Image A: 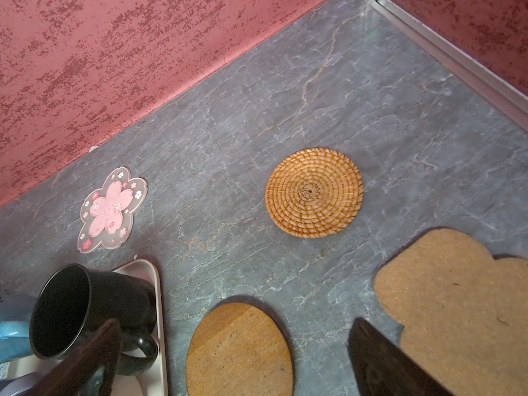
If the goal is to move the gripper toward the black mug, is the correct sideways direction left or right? Left.
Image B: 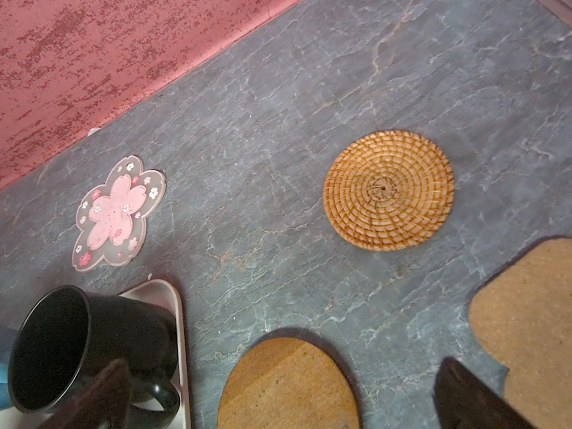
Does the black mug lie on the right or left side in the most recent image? Left.
